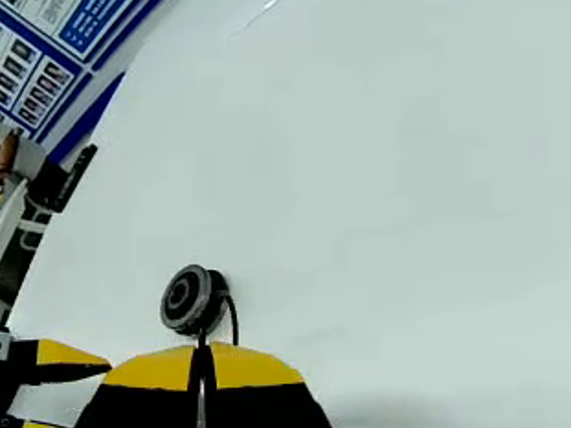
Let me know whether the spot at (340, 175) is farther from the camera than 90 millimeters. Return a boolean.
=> true
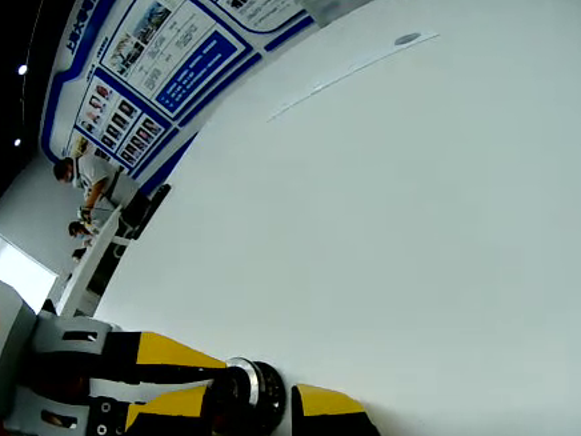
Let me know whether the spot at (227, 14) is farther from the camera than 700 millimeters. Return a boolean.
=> true
